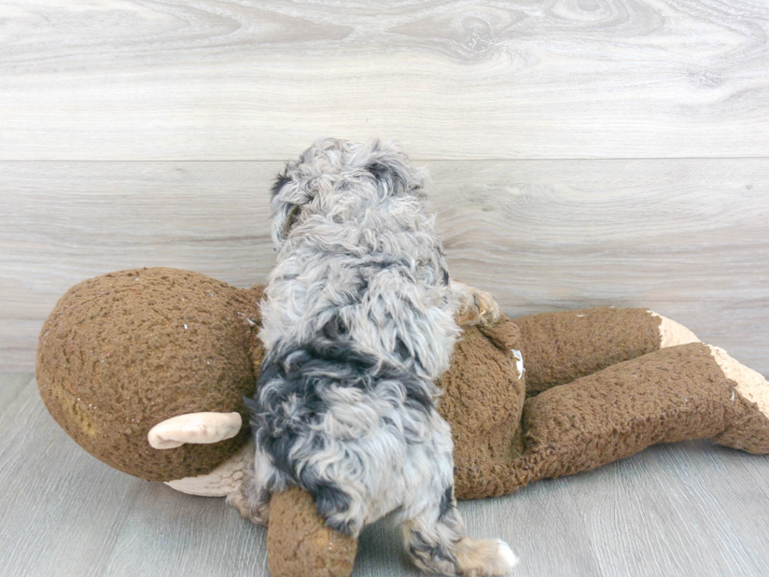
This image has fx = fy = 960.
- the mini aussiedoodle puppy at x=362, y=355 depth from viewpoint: 64.9 centimetres
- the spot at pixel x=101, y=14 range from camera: 81.2 centimetres
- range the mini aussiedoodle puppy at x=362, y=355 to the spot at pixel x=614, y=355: 28.8 centimetres
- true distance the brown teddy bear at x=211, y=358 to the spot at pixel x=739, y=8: 52.0 centimetres
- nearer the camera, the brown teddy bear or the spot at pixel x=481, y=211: the brown teddy bear
